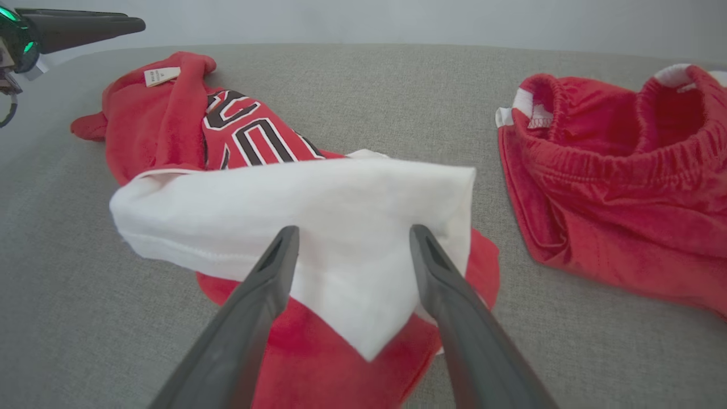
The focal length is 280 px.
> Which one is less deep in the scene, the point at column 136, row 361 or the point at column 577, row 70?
point at column 136, row 361
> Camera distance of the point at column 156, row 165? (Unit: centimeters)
17.3
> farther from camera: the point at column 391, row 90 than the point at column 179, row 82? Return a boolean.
true
